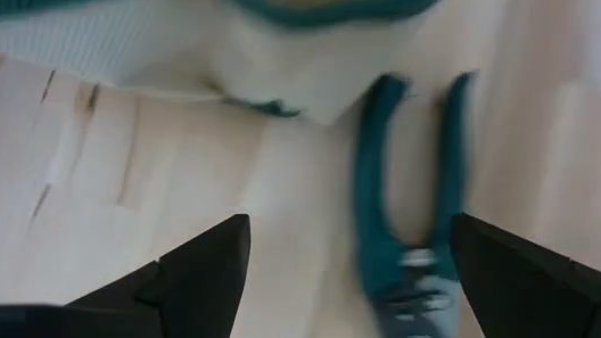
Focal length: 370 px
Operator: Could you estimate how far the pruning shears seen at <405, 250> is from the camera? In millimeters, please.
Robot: 166 millimeters.
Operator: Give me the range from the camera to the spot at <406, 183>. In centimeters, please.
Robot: 17.6 centimeters.
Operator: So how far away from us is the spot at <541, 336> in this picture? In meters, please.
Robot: 0.066 meters.
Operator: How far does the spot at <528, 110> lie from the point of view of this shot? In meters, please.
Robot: 0.182 meters.
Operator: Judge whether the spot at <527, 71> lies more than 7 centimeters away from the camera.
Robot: Yes.
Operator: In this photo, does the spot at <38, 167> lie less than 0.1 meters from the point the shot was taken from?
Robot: No.
